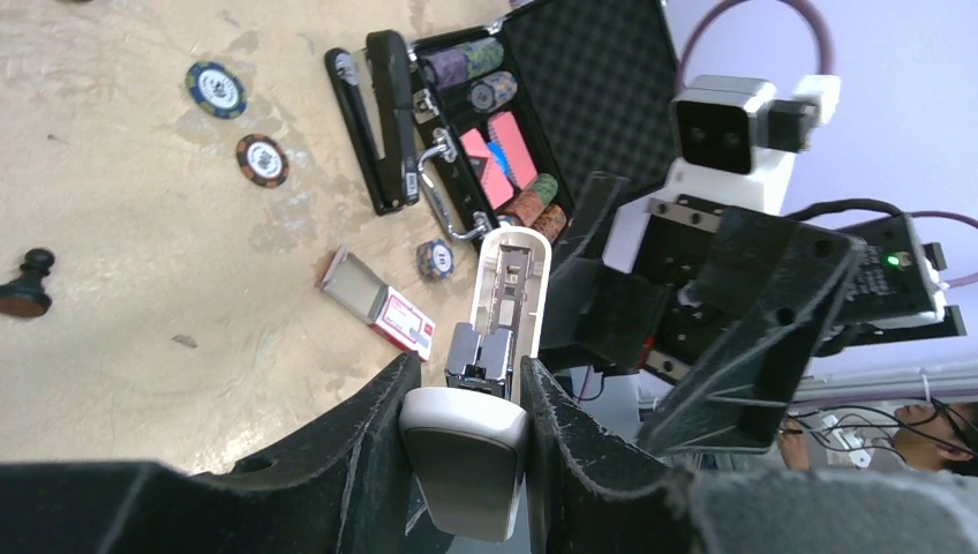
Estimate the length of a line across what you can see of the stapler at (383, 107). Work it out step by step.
True size ≈ 14.5 cm
Opposite edges: (363, 49), (416, 201)
Size in pixels = √((416 - 363)² + (201 - 49)²) = 161 px
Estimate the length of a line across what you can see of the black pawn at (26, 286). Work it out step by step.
True size ≈ 3.2 cm
Opposite edges: (24, 316), (29, 251)
Size in pixels = √((29 - 24)² + (316 - 251)²) = 65 px
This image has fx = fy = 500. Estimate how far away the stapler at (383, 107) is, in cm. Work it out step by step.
Depth = focal length × true size / size in pixels = 500 × 14.5 / 161 = 45.0 cm
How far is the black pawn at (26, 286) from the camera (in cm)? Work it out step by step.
Depth = focal length × true size / size in pixels = 500 × 3.2 / 65 = 24.6 cm
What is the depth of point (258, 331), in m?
0.333
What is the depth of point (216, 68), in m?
0.340
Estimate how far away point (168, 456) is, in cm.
27.4
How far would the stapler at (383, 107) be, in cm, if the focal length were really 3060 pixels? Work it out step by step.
Depth = focal length × true size / size in pixels = 3060 × 14.5 / 161 = 275.6 cm
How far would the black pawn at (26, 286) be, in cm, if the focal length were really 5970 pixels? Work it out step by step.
Depth = focal length × true size / size in pixels = 5970 × 3.2 / 65 = 293.9 cm
